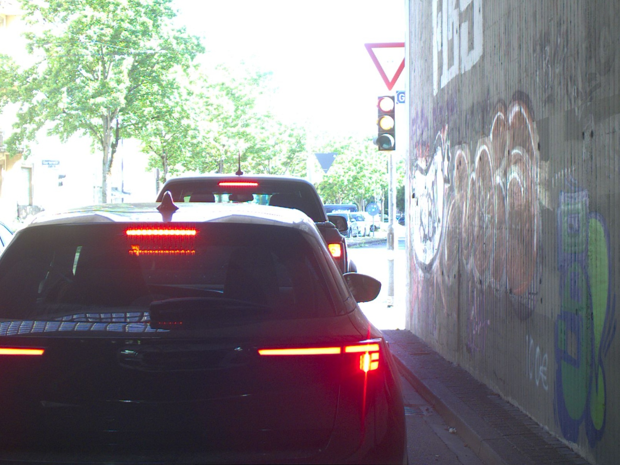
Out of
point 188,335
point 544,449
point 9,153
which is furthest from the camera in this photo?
point 9,153

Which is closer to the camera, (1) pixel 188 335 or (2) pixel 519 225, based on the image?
(1) pixel 188 335

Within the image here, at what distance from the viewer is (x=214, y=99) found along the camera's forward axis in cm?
6924

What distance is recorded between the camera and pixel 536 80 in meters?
9.06

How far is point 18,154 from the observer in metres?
63.8

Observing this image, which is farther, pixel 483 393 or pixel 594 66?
pixel 483 393

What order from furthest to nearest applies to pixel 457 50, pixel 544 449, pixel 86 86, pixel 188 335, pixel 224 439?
pixel 86 86
pixel 457 50
pixel 544 449
pixel 188 335
pixel 224 439

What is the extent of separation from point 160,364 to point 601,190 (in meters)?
3.72

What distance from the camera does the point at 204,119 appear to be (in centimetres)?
6112

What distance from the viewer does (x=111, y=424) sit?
4301mm

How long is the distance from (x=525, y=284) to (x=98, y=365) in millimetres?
5639

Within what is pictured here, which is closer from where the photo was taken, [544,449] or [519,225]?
[544,449]

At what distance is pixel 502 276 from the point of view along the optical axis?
10.4 metres

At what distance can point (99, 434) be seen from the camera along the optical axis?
14.1ft

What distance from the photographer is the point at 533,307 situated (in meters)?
9.19

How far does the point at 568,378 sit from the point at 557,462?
2.28ft

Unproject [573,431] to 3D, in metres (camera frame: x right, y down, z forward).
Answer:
(1.58, 1.18, 7.98)

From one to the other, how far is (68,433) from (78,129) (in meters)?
58.4

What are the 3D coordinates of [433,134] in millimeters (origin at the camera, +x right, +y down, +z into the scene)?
(1343, -1063, 14468)

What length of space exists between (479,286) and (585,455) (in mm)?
3871

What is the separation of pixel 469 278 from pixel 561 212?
3.67 meters

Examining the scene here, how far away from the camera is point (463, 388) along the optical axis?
10.8m

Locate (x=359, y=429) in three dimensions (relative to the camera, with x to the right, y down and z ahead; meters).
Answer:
(0.16, 0.65, 4.38)
